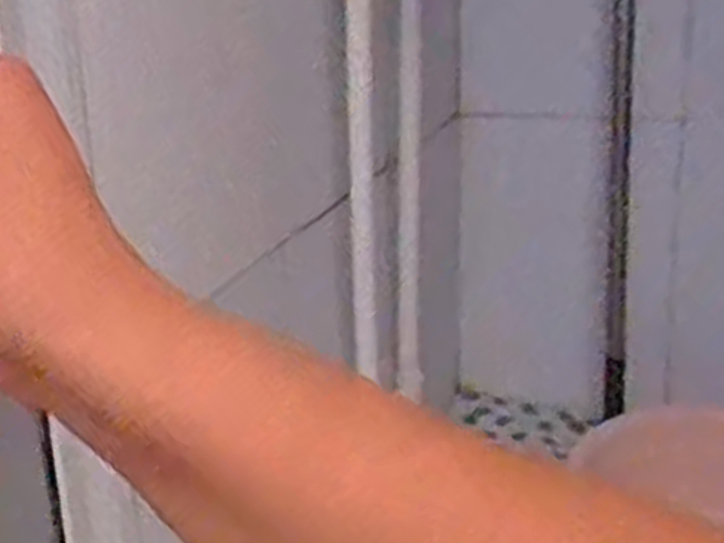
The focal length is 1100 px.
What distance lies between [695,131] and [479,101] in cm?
29.6

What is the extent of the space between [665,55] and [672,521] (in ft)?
3.909

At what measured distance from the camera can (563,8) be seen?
5.570 ft

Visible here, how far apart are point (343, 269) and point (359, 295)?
0.035 m

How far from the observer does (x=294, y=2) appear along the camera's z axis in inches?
43.61

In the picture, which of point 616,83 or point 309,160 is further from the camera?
point 616,83

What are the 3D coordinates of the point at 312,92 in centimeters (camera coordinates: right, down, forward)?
(-5.3, -18.5, 113.6)

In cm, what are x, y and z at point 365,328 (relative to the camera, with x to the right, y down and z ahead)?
(0.2, 6.3, 122.1)

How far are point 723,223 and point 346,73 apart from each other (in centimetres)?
61.2

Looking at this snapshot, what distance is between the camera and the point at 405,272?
51.52 inches

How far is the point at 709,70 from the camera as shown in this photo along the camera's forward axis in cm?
139.9

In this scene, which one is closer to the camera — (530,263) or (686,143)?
(686,143)

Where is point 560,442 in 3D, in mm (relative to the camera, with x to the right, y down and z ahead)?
(281, 247, 1634)

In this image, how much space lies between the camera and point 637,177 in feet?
5.139

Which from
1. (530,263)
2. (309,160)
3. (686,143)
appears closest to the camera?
(309,160)

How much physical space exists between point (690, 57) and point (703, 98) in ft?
0.183

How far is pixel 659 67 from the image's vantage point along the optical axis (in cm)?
144.6

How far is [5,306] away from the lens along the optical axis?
0.267 meters

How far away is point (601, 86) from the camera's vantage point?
1.580 m

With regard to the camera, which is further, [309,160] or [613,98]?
[613,98]

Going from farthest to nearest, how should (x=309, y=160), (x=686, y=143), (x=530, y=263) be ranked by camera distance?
1. (x=530, y=263)
2. (x=686, y=143)
3. (x=309, y=160)

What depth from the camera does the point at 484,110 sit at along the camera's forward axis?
1592mm

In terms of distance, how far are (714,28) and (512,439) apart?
2.104 ft
